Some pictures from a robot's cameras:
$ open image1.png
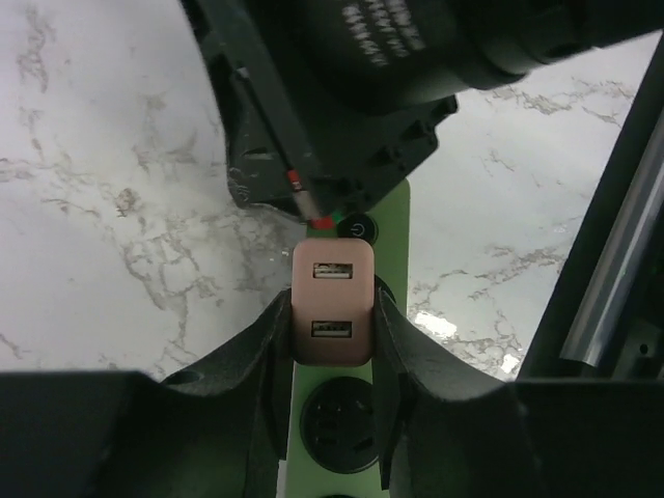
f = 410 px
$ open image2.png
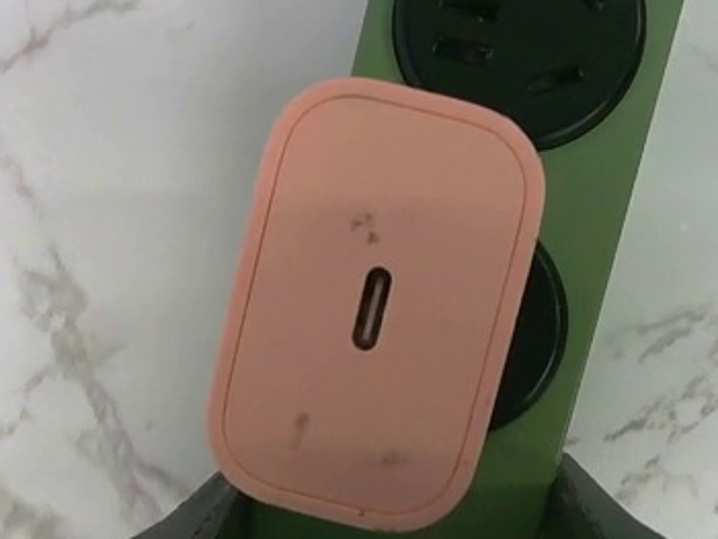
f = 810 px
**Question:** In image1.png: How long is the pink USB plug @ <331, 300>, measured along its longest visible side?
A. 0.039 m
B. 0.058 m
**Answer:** A

